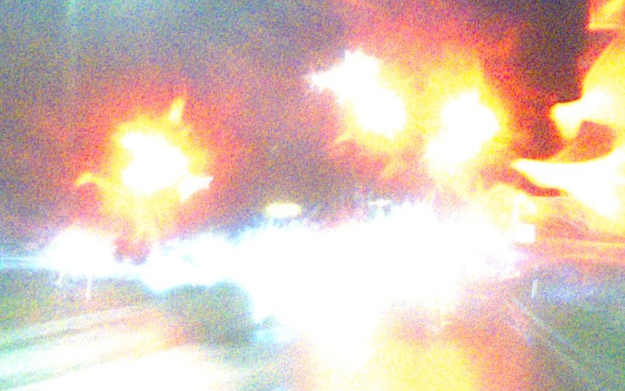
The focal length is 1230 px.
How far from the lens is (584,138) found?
45.4 meters

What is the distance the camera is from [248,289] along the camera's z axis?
5612 centimetres

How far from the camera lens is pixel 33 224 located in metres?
66.2

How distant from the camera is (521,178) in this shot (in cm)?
4593

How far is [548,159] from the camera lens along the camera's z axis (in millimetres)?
45809

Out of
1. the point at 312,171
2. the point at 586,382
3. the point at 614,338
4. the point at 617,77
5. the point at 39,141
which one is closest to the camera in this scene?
the point at 586,382

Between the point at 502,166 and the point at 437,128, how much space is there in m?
2.83

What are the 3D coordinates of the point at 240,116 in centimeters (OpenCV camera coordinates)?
(-316, -337, 5628)

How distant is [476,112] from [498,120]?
876 mm

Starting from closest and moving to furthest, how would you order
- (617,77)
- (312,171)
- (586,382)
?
(586,382)
(617,77)
(312,171)

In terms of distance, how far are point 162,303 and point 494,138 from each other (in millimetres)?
19561

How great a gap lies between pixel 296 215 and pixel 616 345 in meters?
38.2

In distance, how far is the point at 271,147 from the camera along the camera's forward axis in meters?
56.4

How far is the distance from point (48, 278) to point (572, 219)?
31433 millimetres

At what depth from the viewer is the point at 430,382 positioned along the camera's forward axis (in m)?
14.5

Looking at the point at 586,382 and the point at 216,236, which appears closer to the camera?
the point at 586,382

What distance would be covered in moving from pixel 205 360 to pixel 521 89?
3130cm

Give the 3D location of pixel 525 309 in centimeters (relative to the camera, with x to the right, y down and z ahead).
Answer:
(802, 411, 4584)

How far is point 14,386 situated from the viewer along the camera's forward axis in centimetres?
1300

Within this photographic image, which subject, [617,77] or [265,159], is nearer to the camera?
[617,77]

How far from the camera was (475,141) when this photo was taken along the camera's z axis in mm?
46163

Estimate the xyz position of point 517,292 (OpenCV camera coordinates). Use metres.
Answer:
(7.73, 3.49, 45.90)

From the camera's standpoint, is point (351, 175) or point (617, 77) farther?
point (351, 175)
